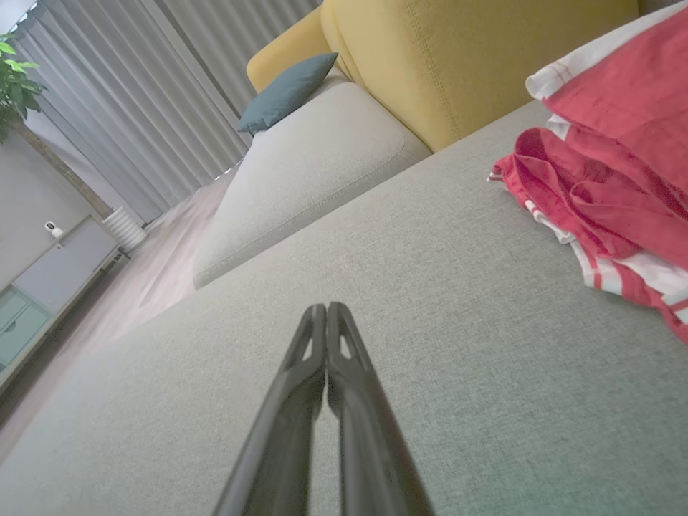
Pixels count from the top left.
- Depth to the teal pillow at (287,89), please.
1) 60.1cm 2) 100.0cm 3) 166.3cm
- 3
- Depth to pixel (468,178), please.
1) 35.2cm 2) 19.3cm
- 1
- Depth to pixel (615,54), please.
1) 10.0cm 2) 20.5cm
- 2
- Depth to pixel (431,170), please.
1) 73.3cm 2) 24.0cm 3) 128.1cm 4) 41.9cm
- 4
- Depth to pixel (589,294), please.
1) 47.0cm 2) 30.6cm 3) 19.9cm 4) 72.2cm
- 3
- Depth to pixel (53,344), please.
1) 227.8cm 2) 484.1cm 3) 107.2cm
- 1
- Give me the difference in range between pixel (524,192) and pixel (501,330), the first being farther.
1) 1.8cm 2) 3.8cm 3) 8.3cm 4) 0.8cm
- 2
- How far would I have to move to get from pixel (53,344) to the teal pillow at (287,89) in a straight line?
1) 232.4cm 2) 405.2cm
- 1
